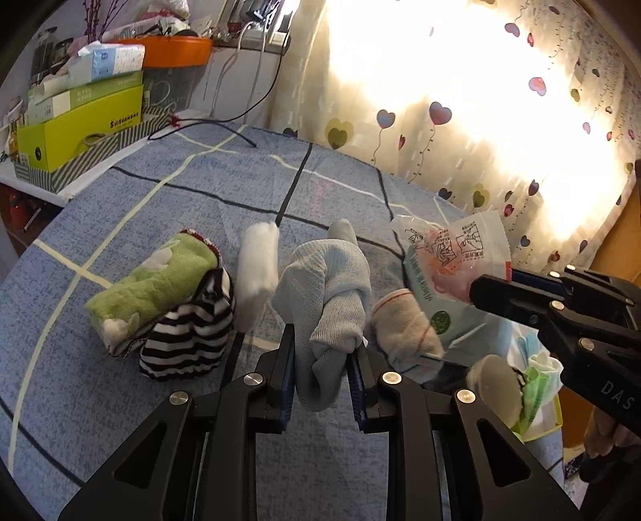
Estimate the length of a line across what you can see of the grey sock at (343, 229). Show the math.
True span ≈ 1.5 cm
Opposite edges: (329, 226), (354, 233)
Span in pixels = √((354 - 329)² + (233 - 226)²) = 26 px
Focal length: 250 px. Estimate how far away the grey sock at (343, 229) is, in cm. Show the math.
Distance from the camera = focal length × true span / span in pixels = 250 × 1.5 / 26 = 14.4 cm
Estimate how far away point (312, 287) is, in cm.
10.4
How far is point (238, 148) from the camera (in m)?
0.38
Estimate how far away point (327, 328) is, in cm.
9.1
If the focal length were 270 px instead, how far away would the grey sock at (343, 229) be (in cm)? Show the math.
Distance from the camera = focal length × true span / span in pixels = 270 × 1.5 / 26 = 15.6 cm
